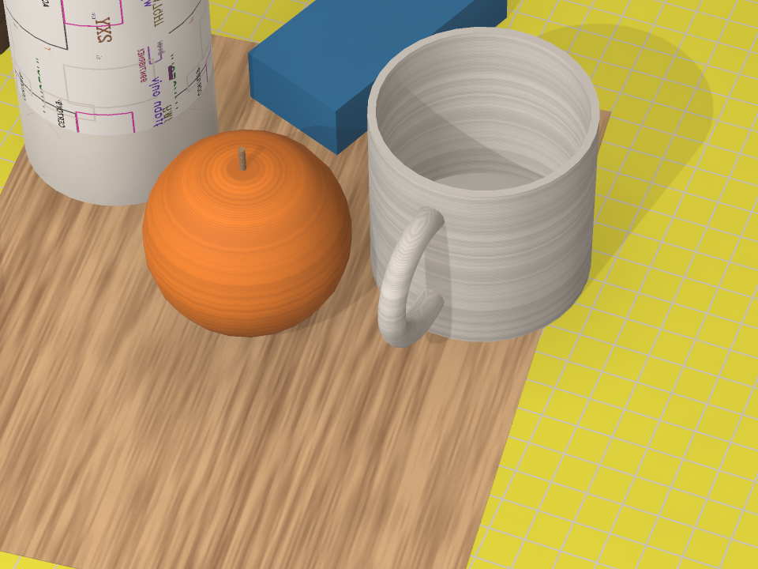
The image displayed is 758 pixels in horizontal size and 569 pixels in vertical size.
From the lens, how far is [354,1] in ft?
4.109

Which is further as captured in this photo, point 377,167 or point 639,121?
point 639,121

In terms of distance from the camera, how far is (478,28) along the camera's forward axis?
45.82 inches

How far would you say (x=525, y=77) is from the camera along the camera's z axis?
3.856 ft

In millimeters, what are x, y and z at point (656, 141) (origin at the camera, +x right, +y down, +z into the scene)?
(108, -56, 1237)

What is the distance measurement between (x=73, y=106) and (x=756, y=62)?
0.278m

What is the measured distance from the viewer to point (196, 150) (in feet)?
3.767

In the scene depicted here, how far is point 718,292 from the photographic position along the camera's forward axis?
118.7 cm

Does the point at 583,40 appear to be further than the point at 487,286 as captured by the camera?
Yes

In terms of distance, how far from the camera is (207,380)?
116.3cm

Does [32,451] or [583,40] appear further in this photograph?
[583,40]

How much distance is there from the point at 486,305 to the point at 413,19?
5.71 inches

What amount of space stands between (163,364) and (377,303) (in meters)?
0.084

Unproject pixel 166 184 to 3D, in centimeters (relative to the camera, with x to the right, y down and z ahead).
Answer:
(-7.7, -3.6, 114.4)

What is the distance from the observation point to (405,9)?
1.249 metres

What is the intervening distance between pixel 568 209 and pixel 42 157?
21.4cm

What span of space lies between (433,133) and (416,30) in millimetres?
61

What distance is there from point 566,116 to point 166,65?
0.149 metres

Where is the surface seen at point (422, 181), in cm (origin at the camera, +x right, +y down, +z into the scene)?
(1.5, -3.6, 111.6)

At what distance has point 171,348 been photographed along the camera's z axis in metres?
1.173

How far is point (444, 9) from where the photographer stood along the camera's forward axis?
124.9 centimetres
